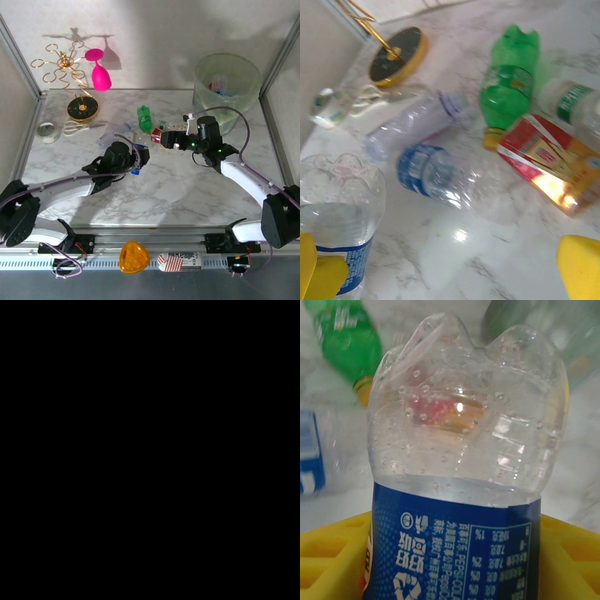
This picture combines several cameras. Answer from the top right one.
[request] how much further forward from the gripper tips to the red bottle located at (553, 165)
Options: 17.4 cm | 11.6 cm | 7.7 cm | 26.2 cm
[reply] 11.6 cm
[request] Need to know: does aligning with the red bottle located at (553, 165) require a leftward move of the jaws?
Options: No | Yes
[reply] No
